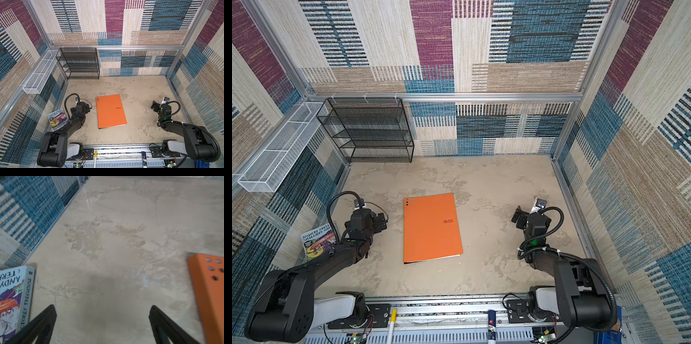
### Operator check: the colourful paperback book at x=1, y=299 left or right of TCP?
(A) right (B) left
B

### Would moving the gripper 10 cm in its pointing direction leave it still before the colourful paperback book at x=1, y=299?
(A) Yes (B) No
B

